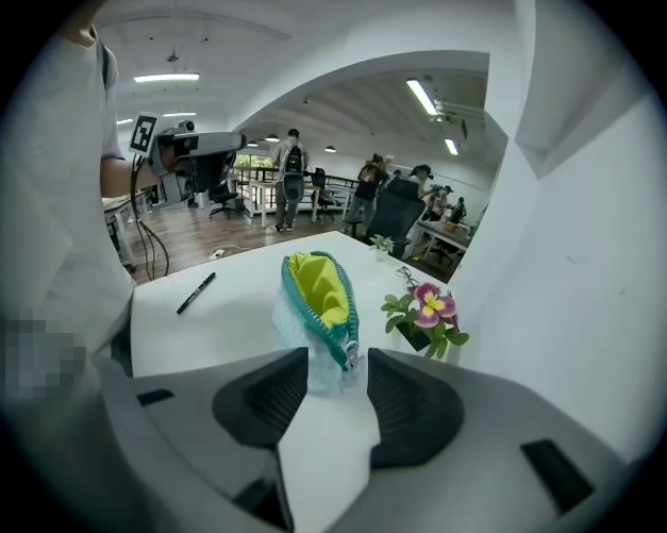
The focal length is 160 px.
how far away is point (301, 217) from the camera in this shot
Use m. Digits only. 3.61
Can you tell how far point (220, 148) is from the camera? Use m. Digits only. 0.16
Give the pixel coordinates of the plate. no plate in this image
